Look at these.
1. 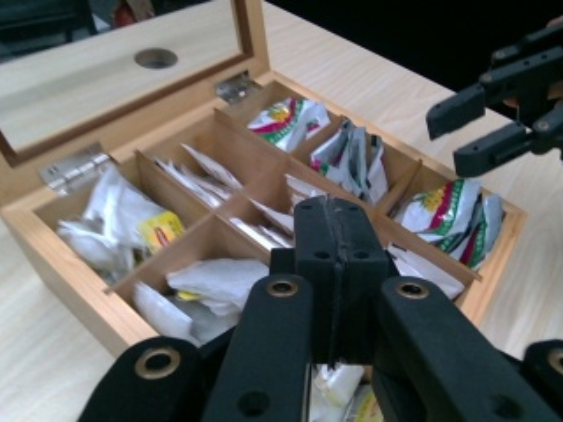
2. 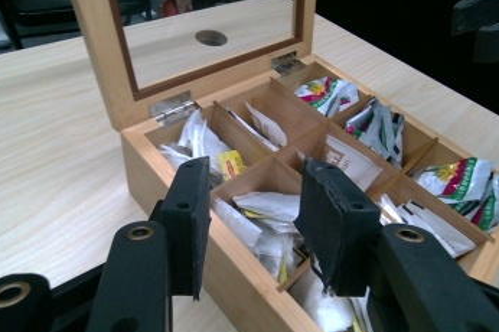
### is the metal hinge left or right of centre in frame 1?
Left.

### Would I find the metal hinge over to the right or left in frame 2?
Left.

